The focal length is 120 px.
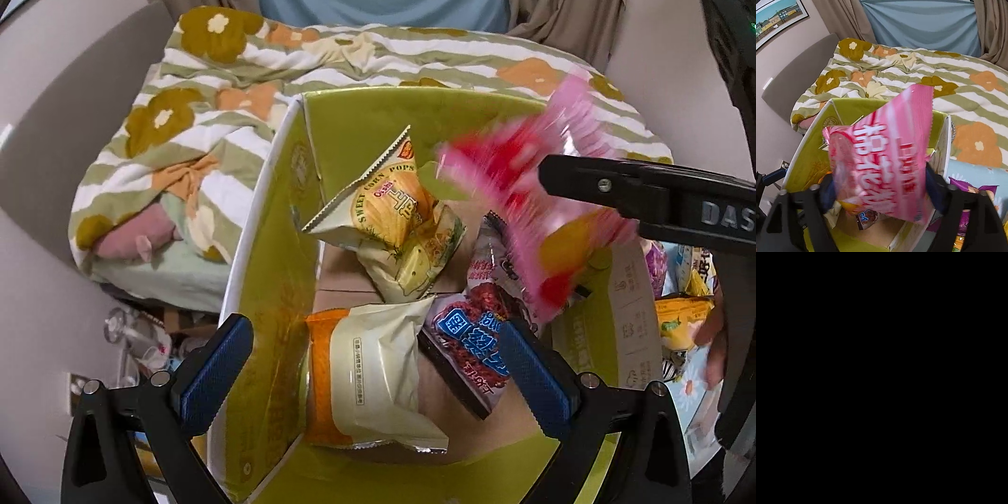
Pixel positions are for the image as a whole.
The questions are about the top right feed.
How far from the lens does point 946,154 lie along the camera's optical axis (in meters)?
0.131

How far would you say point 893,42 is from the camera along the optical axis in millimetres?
1164

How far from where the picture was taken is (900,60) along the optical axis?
30.68 inches

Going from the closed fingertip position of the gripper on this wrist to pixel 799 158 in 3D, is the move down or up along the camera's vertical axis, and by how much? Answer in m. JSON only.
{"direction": "down", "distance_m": 0.023}

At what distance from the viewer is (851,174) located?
88mm

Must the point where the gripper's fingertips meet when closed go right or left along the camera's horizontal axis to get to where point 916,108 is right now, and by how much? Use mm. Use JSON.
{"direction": "right", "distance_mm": 24}

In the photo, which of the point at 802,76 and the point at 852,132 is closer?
the point at 852,132

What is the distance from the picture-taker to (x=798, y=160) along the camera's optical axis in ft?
0.647

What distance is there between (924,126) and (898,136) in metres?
0.022

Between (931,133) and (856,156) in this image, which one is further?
(931,133)

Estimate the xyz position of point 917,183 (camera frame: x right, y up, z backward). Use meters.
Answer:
(0.028, -0.047, -0.085)

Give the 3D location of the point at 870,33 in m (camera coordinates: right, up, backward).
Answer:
(-0.124, 1.010, -1.015)

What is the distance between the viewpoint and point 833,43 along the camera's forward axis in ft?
3.472

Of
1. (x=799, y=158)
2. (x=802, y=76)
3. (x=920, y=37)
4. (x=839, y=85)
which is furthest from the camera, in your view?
(x=920, y=37)

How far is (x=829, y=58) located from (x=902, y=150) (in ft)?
4.526

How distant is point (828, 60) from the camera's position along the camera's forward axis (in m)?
1.054

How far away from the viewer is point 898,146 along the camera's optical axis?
83 mm

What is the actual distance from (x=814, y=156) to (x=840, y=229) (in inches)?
7.33

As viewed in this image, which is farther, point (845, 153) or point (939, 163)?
point (939, 163)

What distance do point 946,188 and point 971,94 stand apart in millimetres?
636

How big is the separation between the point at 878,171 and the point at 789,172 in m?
0.219

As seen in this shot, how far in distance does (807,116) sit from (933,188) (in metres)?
0.804

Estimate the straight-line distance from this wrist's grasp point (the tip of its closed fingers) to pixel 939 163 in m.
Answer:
0.084

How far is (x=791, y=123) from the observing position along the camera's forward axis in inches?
27.82

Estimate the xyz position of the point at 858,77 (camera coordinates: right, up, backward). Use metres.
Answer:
(-0.182, 0.381, -0.874)

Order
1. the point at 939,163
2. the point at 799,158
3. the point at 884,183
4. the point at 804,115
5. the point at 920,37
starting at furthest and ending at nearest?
the point at 920,37, the point at 804,115, the point at 799,158, the point at 939,163, the point at 884,183

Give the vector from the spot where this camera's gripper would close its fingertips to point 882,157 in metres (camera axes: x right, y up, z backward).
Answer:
(-0.001, 0.020, 0.042)
